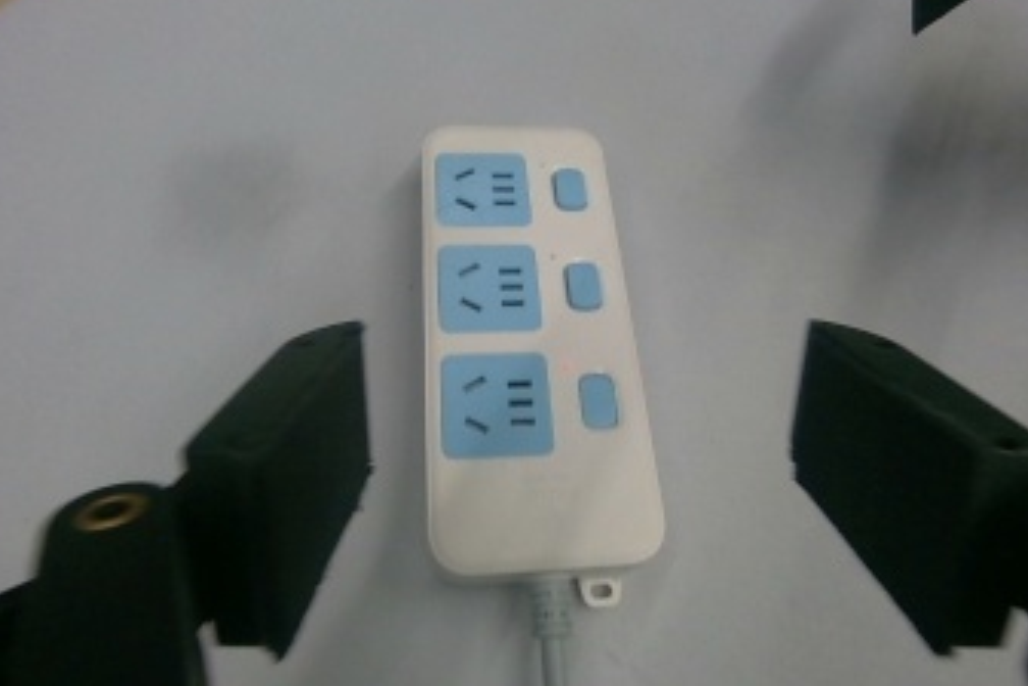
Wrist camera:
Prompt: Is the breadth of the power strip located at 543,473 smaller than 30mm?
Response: No

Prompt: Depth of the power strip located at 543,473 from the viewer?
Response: Around 7.9in

